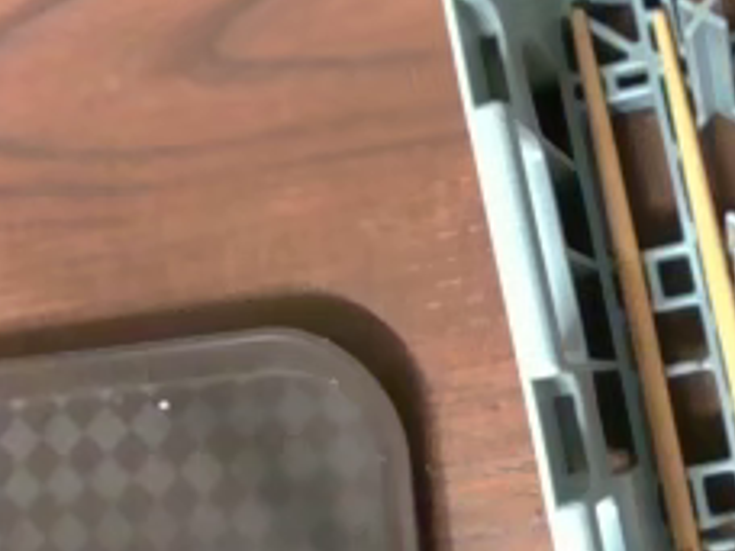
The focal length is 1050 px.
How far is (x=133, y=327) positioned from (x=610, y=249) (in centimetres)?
17.5

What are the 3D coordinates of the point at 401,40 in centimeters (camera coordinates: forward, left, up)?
(36.5, -1.3, 8.1)

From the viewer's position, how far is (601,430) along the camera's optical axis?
0.26 metres

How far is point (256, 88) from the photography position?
1.256 ft

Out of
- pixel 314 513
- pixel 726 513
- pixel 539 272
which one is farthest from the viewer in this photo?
pixel 314 513

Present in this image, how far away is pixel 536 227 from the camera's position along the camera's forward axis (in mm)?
248

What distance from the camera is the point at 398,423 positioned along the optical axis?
34.4 cm

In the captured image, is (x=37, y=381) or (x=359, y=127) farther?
(x=37, y=381)

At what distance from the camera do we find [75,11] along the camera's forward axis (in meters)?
0.41

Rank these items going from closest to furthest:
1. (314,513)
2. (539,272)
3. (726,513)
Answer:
(539,272) < (726,513) < (314,513)

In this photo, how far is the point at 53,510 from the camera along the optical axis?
39.4 cm

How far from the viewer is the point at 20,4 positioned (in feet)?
1.38

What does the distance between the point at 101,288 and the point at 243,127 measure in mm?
78

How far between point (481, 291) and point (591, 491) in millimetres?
118

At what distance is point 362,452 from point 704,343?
0.391 feet

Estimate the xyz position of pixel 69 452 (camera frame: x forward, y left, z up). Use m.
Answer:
(0.393, 0.103, -0.064)

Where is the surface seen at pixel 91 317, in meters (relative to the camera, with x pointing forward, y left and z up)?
(0.397, 0.096, -0.015)

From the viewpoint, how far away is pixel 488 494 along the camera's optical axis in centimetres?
33.8

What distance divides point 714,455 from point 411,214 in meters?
0.13

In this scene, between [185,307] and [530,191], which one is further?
[185,307]

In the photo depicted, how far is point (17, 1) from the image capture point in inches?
16.62

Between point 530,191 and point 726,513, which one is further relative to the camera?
point 726,513

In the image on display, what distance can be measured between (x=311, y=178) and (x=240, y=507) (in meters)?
0.12
